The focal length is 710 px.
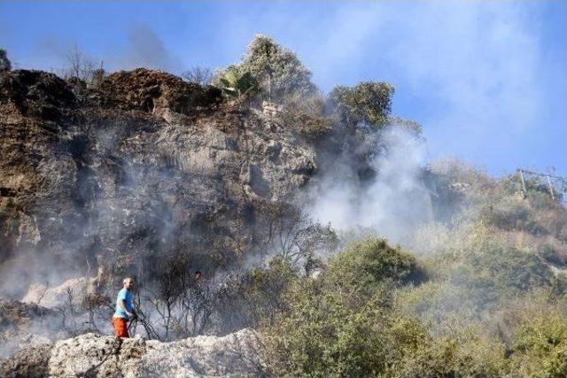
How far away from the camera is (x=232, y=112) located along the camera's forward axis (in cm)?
2311

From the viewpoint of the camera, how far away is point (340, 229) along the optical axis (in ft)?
74.1

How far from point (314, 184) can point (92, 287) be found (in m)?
9.01

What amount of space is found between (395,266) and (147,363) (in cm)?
1068

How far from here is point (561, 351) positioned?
13.4 m

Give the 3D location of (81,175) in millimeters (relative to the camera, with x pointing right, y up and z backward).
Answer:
(-5145, 339, -18188)

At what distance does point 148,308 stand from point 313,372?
6.38 metres

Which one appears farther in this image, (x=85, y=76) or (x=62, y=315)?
(x=85, y=76)

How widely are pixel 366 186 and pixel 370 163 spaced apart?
125 centimetres

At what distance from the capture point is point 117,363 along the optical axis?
10.5 meters

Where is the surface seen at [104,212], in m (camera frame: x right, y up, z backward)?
(-4.47, -0.58, -17.86)

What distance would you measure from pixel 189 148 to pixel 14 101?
16.5 feet

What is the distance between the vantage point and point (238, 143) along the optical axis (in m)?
22.5

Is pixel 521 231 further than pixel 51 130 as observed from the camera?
Yes

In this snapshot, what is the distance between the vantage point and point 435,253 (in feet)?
73.9

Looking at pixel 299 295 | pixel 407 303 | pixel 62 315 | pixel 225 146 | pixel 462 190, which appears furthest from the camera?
pixel 462 190

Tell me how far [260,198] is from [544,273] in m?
8.58

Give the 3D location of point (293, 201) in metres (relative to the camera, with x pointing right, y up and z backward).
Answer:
(0.32, -0.39, -22.14)

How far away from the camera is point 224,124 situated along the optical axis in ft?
74.2

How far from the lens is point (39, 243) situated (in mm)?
16719

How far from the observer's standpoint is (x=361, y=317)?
11.6 m

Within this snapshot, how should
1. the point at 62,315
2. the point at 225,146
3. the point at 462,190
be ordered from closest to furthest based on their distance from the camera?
the point at 62,315 < the point at 225,146 < the point at 462,190

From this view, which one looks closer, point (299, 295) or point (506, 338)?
point (299, 295)
